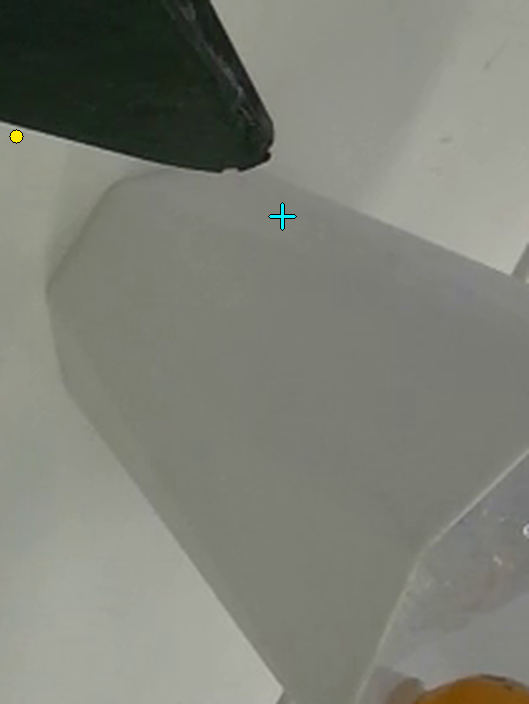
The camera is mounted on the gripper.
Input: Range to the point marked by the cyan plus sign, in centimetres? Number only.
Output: 44.4
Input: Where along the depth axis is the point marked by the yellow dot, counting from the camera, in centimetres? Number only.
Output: 46.5
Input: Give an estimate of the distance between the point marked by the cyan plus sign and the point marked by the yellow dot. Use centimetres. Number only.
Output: 12.5
